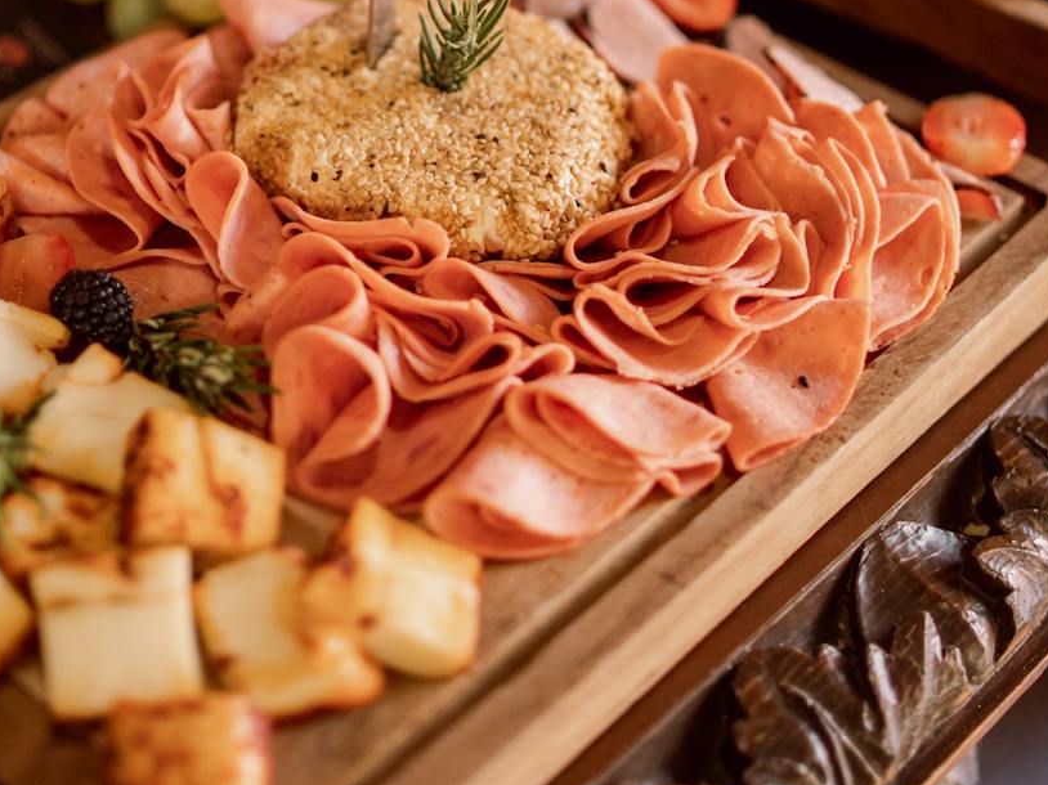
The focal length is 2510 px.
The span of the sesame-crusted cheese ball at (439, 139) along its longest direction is 4.3 inches.
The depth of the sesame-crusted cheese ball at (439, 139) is 27.5 inches.
